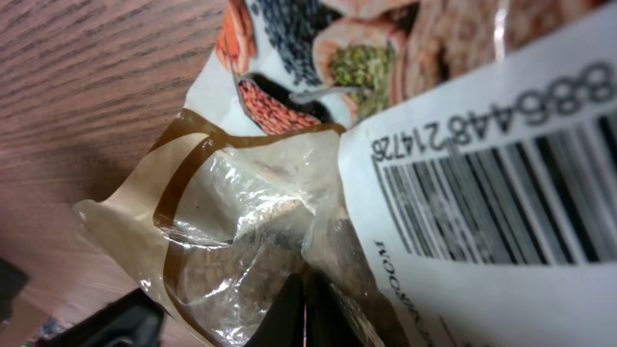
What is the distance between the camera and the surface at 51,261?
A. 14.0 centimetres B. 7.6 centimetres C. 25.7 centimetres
C
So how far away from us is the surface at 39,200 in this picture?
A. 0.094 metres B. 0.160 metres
B
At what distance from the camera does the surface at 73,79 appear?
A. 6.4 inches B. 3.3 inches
B
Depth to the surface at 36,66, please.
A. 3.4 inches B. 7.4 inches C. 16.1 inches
A
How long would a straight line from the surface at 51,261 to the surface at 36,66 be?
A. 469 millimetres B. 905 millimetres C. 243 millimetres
C
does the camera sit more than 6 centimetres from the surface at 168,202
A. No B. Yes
B
